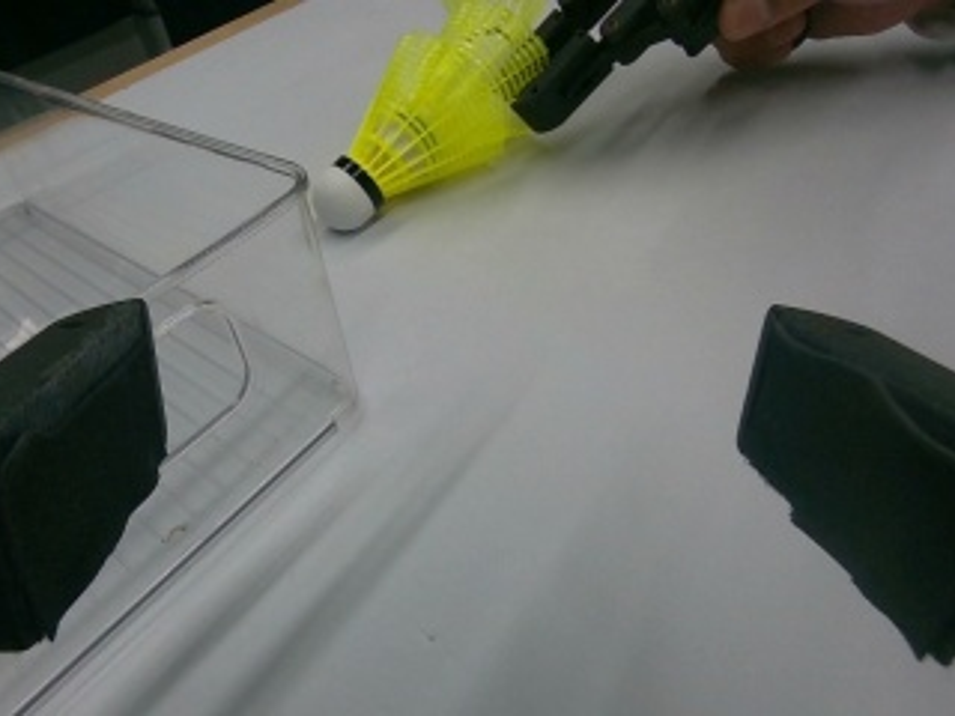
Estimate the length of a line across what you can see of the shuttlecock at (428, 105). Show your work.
Actual size ~ 5.8 cm
Edges: (391, 59), (476, 166)
Size in pixels = sqrt((476 - 391)**2 + (166 - 59)**2) = 137 px
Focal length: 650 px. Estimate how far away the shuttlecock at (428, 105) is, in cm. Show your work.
Depth = focal length * actual size / size in pixels = 650 * 5.8 / 137 = 27.5 cm
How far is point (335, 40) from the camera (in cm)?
46.1
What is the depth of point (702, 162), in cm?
27.5
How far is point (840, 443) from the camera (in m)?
0.07
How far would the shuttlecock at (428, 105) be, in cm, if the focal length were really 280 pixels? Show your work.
Depth = focal length * actual size / size in pixels = 280 * 5.8 / 137 = 11.9 cm
